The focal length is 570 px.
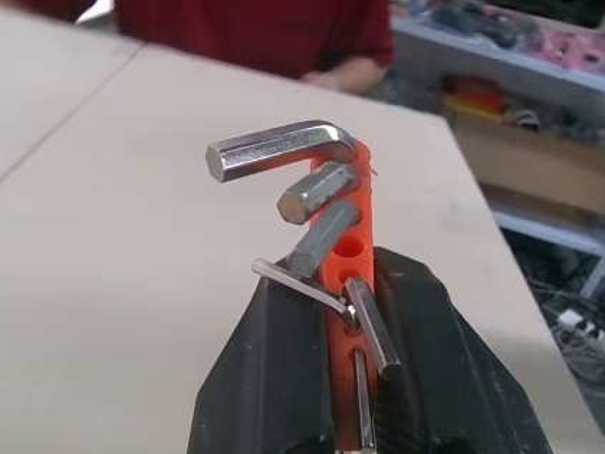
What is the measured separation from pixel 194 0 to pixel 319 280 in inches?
33.20

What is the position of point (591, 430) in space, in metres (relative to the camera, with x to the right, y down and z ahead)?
(0.161, 0.114, 0.318)

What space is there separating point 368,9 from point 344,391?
0.880 m

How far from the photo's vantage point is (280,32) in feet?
2.805

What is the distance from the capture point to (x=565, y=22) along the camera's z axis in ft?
0.516

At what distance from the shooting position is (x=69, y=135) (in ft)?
1.449

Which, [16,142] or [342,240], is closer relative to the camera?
[342,240]

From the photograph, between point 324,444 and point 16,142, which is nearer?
point 324,444

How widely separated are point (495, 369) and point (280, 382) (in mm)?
27

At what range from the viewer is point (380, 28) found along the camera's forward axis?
0.888 m

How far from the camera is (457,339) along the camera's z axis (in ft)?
0.232

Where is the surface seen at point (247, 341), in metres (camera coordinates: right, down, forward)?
(-0.007, 0.014, 0.069)

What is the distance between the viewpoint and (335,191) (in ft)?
0.278

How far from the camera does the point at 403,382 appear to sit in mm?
65

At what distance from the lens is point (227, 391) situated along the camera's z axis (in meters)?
0.064

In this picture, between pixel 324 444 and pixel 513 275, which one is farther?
pixel 513 275

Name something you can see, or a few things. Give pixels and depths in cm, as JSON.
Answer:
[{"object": "holder", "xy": [357, 221], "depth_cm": 8.6}]

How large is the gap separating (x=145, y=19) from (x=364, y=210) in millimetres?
845
